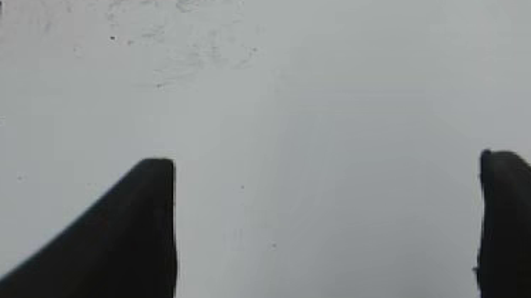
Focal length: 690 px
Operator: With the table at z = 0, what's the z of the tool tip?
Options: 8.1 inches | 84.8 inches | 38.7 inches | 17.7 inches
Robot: 8.1 inches
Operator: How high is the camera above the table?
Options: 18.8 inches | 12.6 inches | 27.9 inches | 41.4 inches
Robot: 12.6 inches
